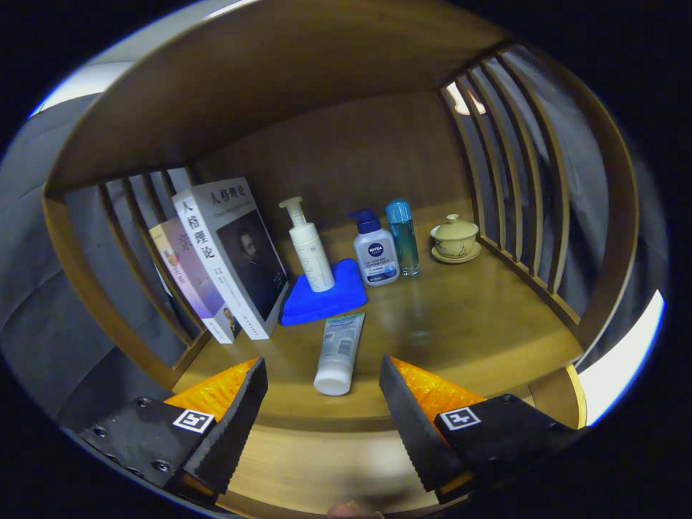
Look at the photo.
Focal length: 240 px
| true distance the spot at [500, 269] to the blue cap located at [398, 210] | 19.7 cm |
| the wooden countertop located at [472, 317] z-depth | 25.0 cm |
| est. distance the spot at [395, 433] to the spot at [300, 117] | 52.8 cm |
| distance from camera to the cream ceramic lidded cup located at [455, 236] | 34.8 cm |
